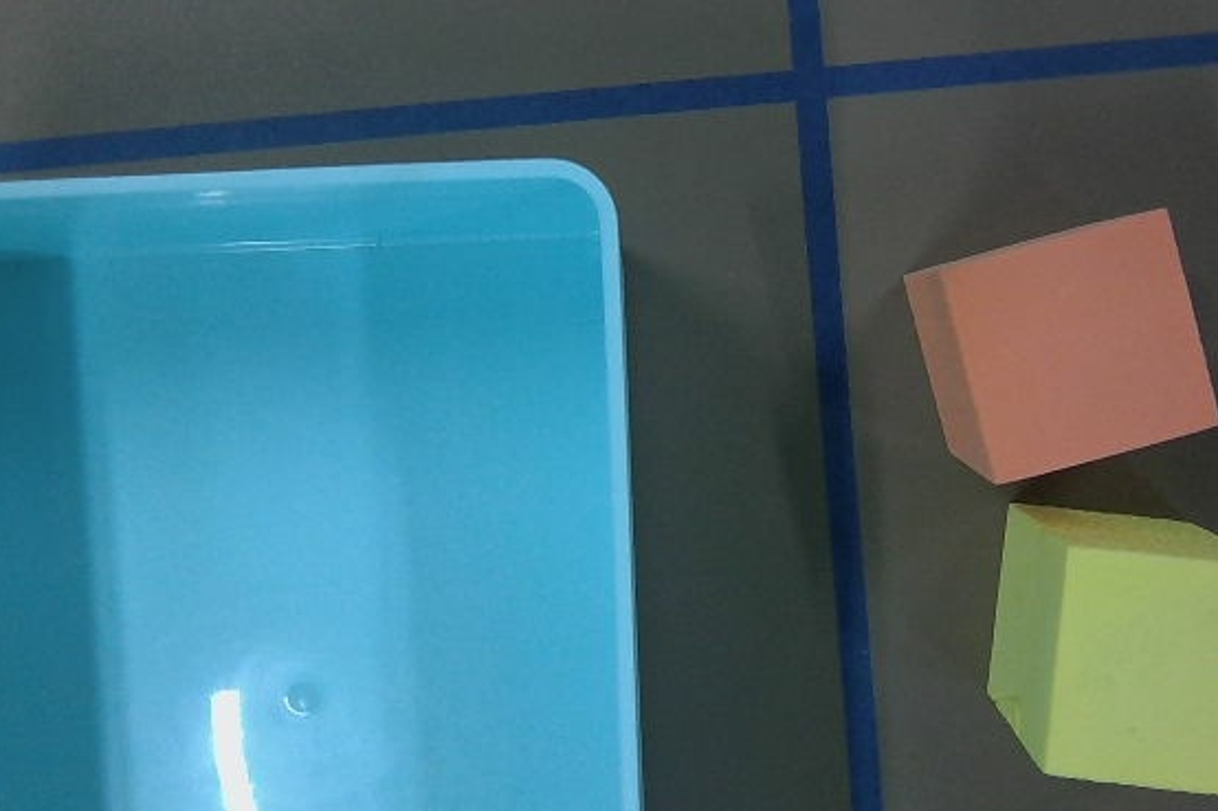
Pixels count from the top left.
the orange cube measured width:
7.4 centimeters
